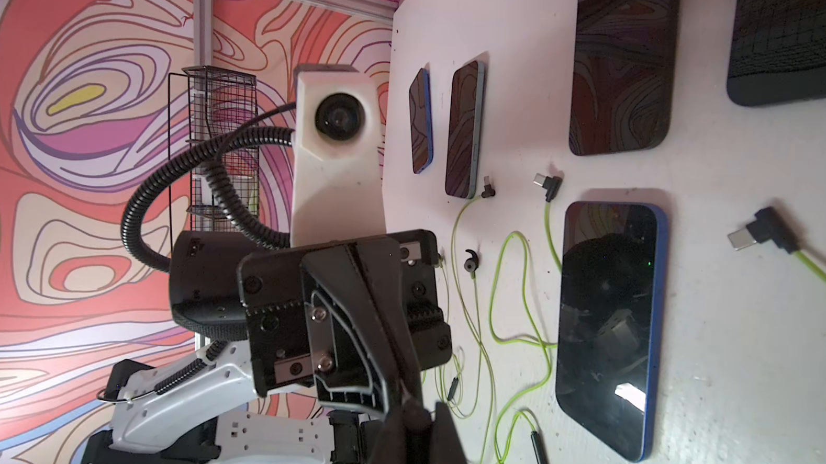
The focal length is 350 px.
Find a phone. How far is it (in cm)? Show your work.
Pixel: (615, 235)
Edges: (601, 440), (617, 203)
Apparent size = √((617 − 601)² + (440 − 203)²) = 238 px
True size ≈ 15.2 cm
Distance from the camera = focal length × true size / apparent size = 350 × 15.2 / 238 = 22.4 cm
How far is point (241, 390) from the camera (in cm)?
31.9
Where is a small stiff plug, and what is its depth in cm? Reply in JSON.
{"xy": [769, 228], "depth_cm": 16.1}
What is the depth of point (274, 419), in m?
0.501
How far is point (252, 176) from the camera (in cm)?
71.8
